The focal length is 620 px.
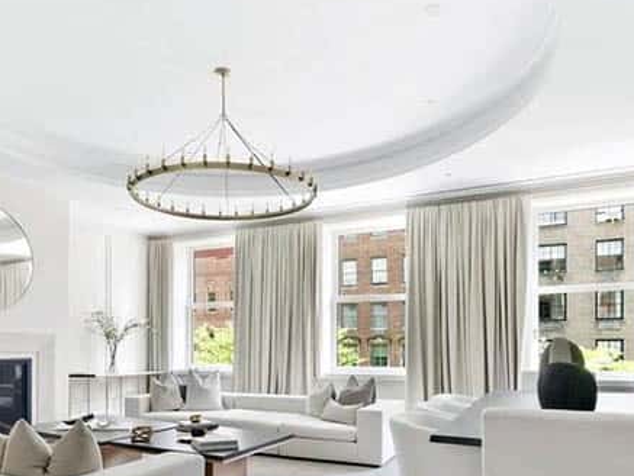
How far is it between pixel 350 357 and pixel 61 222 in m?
3.80

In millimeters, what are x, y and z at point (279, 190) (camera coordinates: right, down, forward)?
(-429, -487, 6741)

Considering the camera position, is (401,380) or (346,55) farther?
(401,380)

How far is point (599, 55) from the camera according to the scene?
152 inches

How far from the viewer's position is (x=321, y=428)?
18.4 feet

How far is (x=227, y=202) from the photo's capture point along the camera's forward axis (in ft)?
23.0

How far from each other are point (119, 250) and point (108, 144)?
115 inches

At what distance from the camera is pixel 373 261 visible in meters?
7.81

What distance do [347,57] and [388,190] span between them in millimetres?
2805

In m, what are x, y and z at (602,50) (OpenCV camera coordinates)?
(1.52, -1.00, 3.80)

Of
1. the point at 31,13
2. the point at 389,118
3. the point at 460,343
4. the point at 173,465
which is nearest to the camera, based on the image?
the point at 173,465

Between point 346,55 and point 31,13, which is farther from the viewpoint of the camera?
point 346,55

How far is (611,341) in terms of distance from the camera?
670 centimetres

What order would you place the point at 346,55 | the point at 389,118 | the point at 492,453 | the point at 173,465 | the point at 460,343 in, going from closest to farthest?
the point at 492,453, the point at 173,465, the point at 346,55, the point at 389,118, the point at 460,343

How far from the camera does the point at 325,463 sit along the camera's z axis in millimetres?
5493

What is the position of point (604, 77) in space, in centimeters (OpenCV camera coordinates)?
(169, -94, 418)

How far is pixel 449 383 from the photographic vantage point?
6753mm

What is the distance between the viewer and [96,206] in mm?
7145

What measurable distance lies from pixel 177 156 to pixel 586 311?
4.43m

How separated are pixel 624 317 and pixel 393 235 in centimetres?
252

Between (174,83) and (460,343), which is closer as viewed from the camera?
(174,83)

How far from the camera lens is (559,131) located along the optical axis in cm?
515

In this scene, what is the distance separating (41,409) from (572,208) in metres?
5.87
